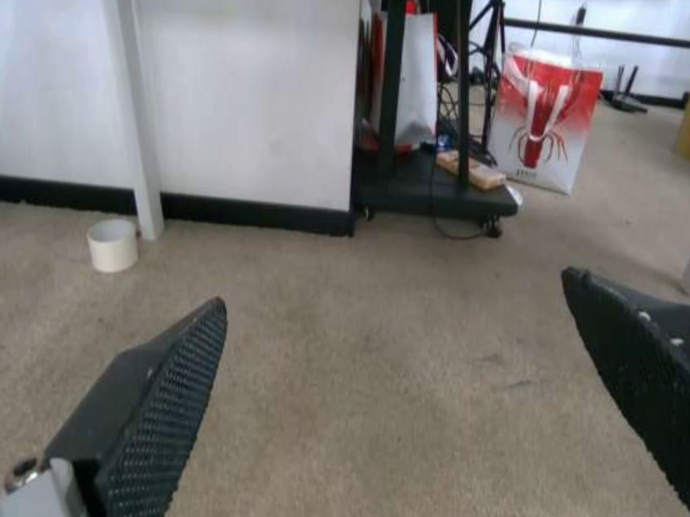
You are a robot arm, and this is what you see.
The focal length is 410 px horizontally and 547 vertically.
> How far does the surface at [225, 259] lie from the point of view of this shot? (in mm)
854 mm
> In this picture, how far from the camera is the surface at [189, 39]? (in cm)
82.6 cm
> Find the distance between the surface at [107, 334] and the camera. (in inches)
26.2 in
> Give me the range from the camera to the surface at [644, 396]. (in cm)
8.5 cm
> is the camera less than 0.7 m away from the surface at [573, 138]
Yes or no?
no
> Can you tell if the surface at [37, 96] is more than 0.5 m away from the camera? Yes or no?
yes
